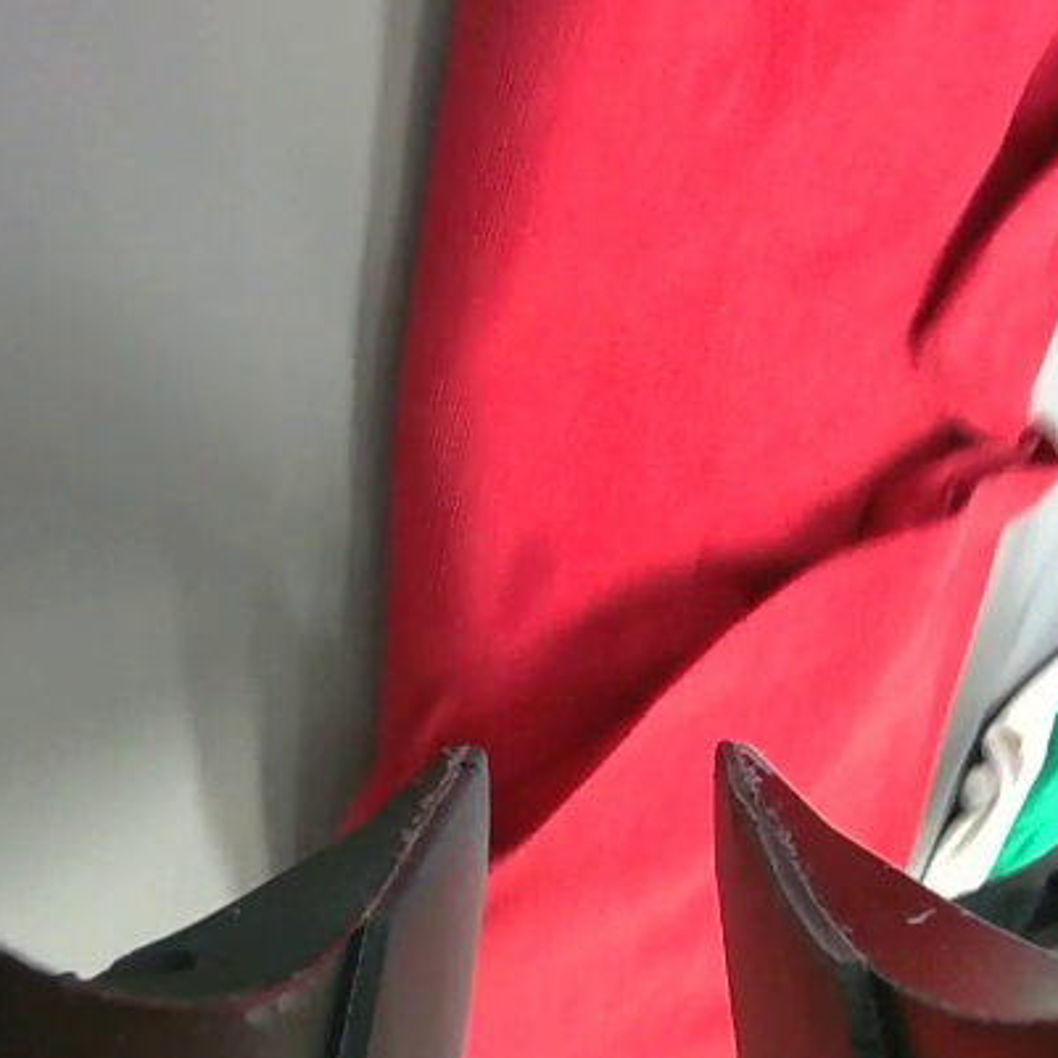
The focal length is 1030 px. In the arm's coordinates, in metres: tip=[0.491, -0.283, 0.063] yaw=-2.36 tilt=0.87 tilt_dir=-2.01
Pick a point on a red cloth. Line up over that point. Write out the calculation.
Red cloth: pixel (737, 397)
Going straight down, the gripper lands at: (466, 686)
Error right in the image ≈ 0.071 m
Error up in the image ≈ 0.026 m
Image right, in the arm's axes = (cos(yaw), sin(yaw)) = (cos(-2.36), sin(-2.36)) = (-0.710, -0.704)
Image up, in the arm's axes = (-sin(yaw), cos(yaw)) = (0.704, -0.710)
Move = error right * image right + error up * image up = 0.071 * (-0.710, -0.704) + 0.026 * (0.704, -0.710) = (-0.032, -0.068) m
Goal = tip + move = (0.491, -0.283) + (-0.032, -0.068) = (0.459, -0.351) m
Distance to move = sqrt((-0.032)^2 + (-0.068)^2) = 0.075 m
Lined up before the move (within 0.02 m)? 0.075 >= 0.02, so no
